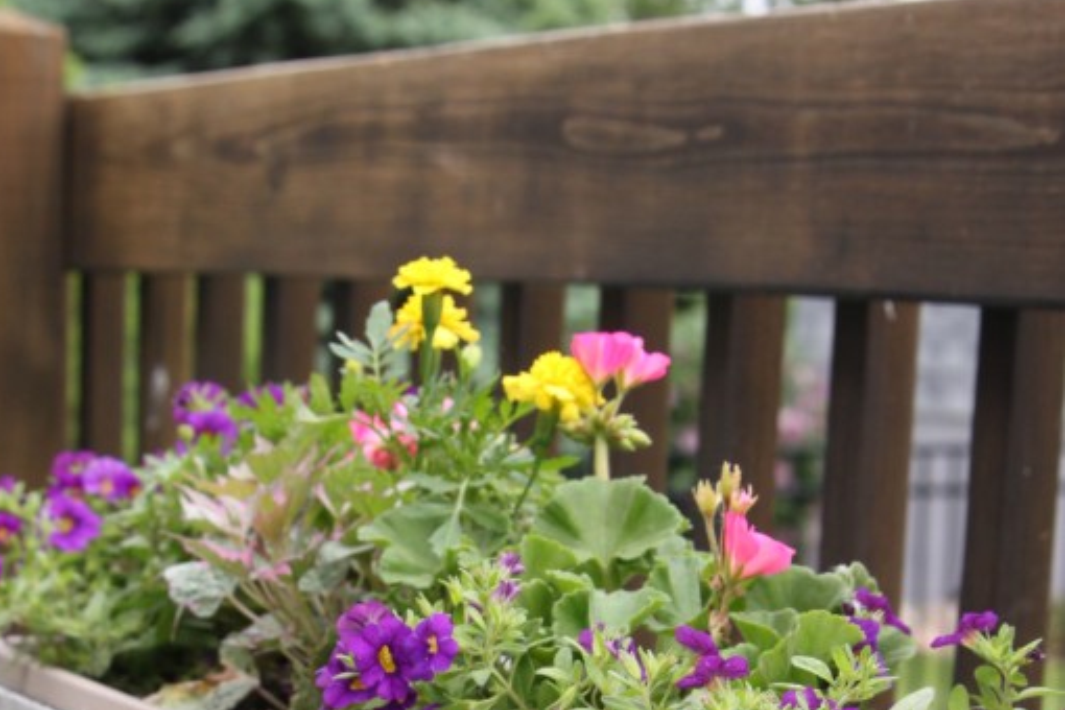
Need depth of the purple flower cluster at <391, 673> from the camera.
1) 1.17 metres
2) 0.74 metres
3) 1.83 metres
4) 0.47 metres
1
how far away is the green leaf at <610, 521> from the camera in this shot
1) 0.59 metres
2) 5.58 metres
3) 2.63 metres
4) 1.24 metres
4
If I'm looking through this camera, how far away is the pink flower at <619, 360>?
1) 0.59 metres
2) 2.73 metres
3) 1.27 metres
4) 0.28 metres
3
